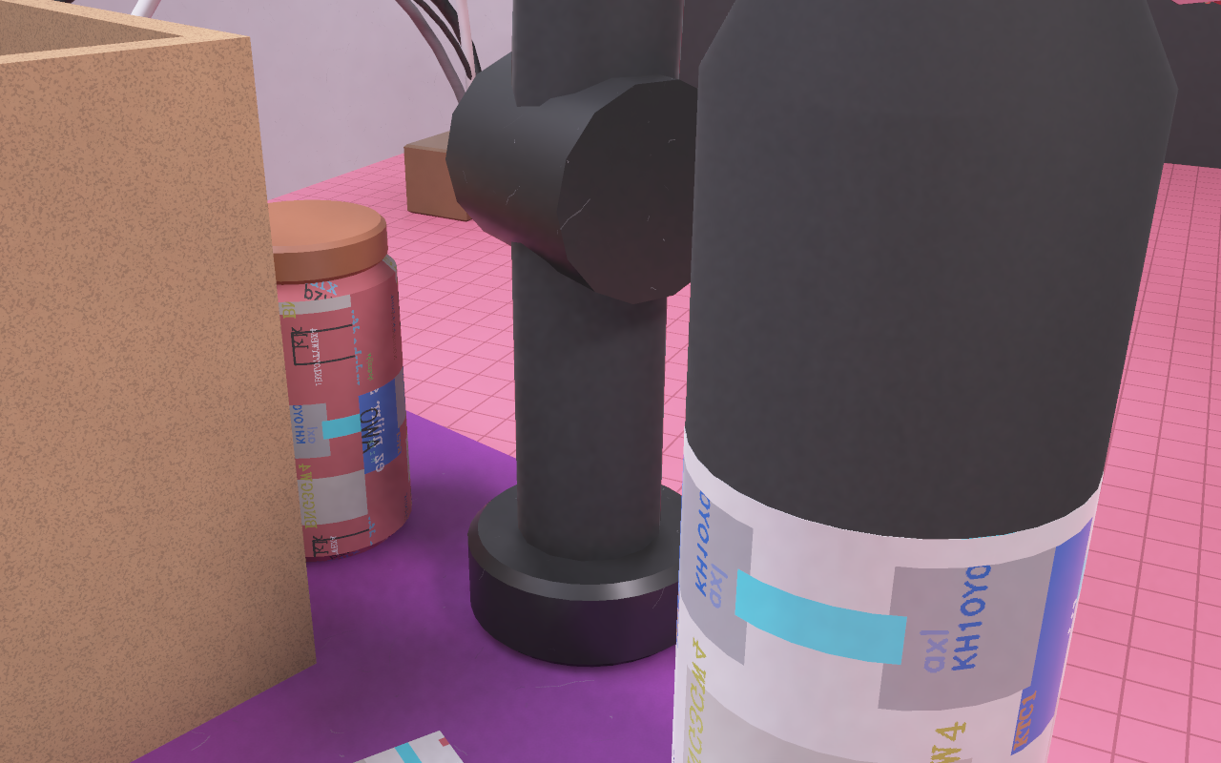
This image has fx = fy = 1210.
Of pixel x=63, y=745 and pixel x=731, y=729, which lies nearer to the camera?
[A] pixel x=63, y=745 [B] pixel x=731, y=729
[B]
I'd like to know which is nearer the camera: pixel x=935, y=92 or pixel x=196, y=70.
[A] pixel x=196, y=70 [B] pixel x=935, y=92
[B]
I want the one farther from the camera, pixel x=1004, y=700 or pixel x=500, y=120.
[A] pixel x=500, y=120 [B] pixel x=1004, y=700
[A]
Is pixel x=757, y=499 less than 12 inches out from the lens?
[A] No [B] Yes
[B]
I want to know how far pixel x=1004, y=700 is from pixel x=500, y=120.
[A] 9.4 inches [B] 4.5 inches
[A]
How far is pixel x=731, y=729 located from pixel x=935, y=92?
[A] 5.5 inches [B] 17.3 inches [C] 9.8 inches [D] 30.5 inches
[A]
